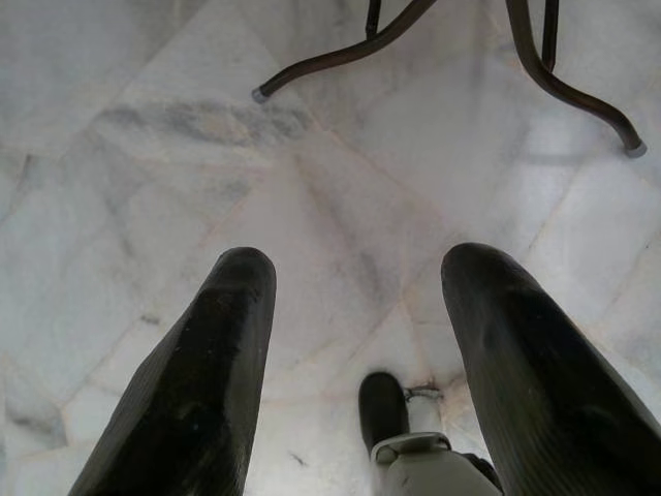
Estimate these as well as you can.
Question: Next, the distance between the surface at [222, 22] and the surface at [349, 470].
Answer: Close to 81.3 cm.

Question: nearer the camera? the surface at [314, 14] or the surface at [349, 470]
Answer: The surface at [349, 470] sits closer.

Question: Guess how far the surface at [222, 22] is from the lens.
Answer: 79.3 cm or so.

Question: which is deeper the surface at [150, 130] or the surface at [362, 427]
Answer: I think the surface at [150, 130].

Question: The surface at [313, 238]: less than 110 cm from camera?
Answer: yes

Question: Report the depth value at the surface at [98, 275].
Answer: The depth is 70.8 cm.

Question: Quick check: how far is the surface at [150, 130] from the surface at [98, 275]?
Answer: About 27.0 cm.

